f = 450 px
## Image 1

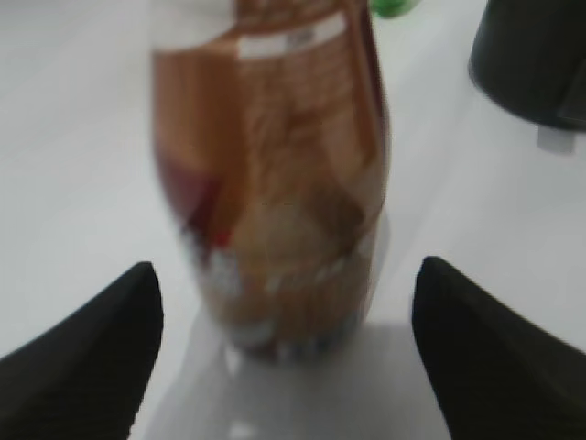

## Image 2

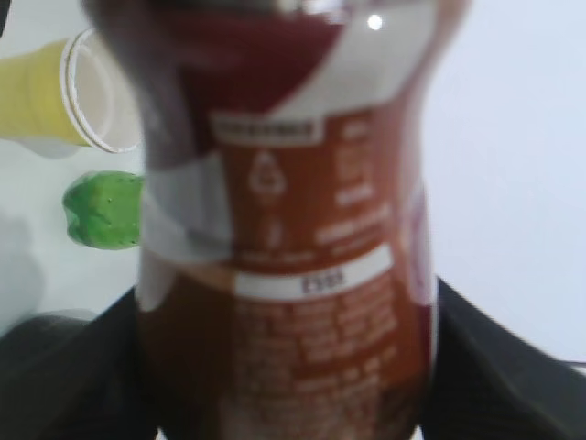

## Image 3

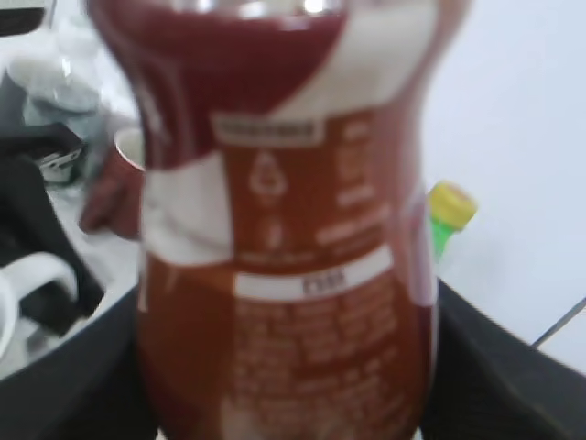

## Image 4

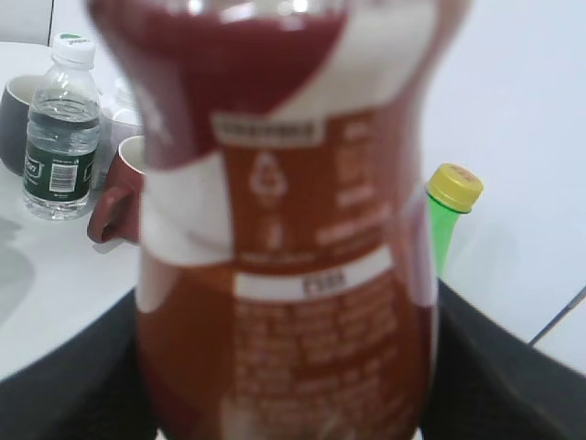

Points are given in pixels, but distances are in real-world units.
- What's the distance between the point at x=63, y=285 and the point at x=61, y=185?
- 12.0 centimetres
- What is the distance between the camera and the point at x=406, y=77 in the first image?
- 28.7 centimetres
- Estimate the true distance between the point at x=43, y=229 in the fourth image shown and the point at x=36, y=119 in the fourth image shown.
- 12.1 centimetres
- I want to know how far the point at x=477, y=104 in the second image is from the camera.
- 52.3 centimetres
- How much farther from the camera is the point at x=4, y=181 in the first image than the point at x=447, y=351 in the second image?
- 17.7 centimetres
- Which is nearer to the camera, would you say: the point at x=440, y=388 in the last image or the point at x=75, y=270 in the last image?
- The point at x=440, y=388 in the last image
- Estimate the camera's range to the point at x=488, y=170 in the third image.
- 51.3 centimetres
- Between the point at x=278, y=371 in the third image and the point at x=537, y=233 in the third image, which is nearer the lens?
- The point at x=278, y=371 in the third image
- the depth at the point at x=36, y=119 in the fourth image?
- 46.7 centimetres
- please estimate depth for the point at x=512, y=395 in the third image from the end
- 6.5 centimetres
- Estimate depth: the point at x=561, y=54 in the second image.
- 49.6 centimetres
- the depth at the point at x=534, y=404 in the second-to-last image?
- 6.2 centimetres
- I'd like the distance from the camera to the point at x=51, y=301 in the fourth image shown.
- 42.8 centimetres
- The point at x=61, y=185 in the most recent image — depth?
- 50.3 centimetres
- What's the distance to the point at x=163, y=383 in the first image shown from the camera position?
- 17.9 centimetres
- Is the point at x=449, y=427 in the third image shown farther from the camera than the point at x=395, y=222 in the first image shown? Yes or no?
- No
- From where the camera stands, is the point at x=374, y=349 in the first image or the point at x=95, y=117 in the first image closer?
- The point at x=374, y=349 in the first image
